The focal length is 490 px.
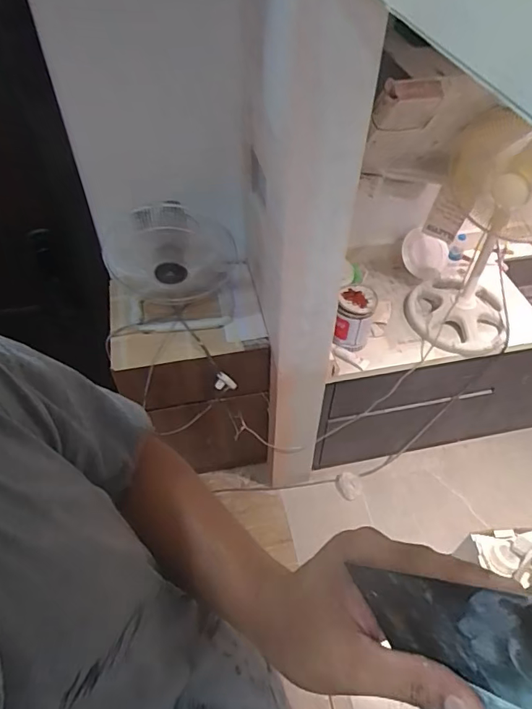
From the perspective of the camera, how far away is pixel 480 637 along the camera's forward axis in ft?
0.711

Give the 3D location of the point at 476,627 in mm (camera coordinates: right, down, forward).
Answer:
(93, 120, 214)

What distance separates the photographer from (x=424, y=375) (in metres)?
1.929

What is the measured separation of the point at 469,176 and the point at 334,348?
2.474 ft

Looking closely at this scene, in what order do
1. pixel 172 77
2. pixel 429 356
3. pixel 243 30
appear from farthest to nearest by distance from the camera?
pixel 429 356 > pixel 172 77 > pixel 243 30

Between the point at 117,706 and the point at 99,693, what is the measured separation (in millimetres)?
18

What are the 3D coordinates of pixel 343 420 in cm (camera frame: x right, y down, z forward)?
(32.3, 27.6, 203.9)

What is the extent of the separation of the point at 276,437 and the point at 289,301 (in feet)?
2.420

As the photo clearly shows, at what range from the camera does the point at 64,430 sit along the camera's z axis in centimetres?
32.4

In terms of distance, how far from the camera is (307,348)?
159.2cm

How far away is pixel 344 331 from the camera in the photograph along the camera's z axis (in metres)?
1.748

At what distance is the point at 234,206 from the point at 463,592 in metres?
1.539

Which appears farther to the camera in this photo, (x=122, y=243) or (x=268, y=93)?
(x=122, y=243)

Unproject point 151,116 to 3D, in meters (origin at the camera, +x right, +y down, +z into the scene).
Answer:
(-0.367, -0.765, 1.563)

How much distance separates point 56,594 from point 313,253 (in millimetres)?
1308

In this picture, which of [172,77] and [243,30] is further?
[172,77]

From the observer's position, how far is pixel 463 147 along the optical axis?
152.5cm

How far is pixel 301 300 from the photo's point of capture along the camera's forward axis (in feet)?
4.993

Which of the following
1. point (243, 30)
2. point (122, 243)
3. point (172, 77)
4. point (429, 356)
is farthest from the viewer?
point (429, 356)

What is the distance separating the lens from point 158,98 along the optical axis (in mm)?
1502

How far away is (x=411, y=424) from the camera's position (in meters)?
2.166

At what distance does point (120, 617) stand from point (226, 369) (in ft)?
4.872
